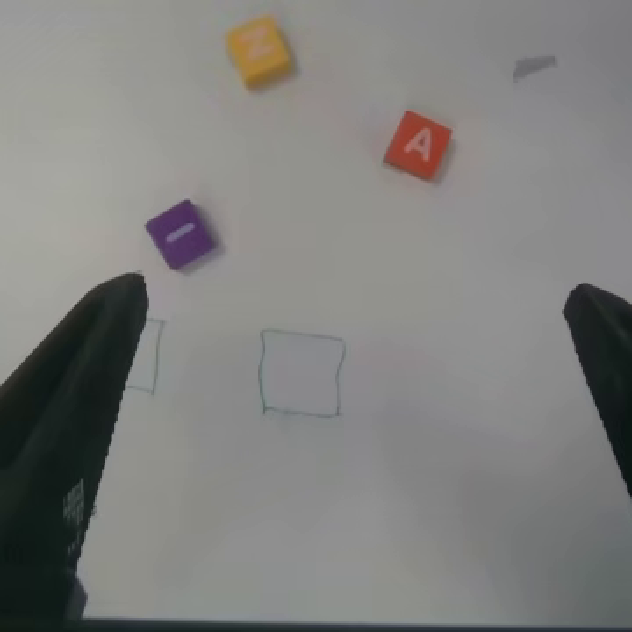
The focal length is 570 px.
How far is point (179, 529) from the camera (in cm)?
34.1
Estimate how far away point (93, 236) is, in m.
0.339
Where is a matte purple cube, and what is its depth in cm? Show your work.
Pixel: (181, 236)
Edges: (166, 210), (195, 258)
Apparent span = √((195 - 166)² + (258 - 210)²) = 56 px
Physical span ≈ 3.2 cm
Distance from the camera = focal length · physical span / apparent span = 570 · 3.2 / 56 = 32.6 cm
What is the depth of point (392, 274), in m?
0.344
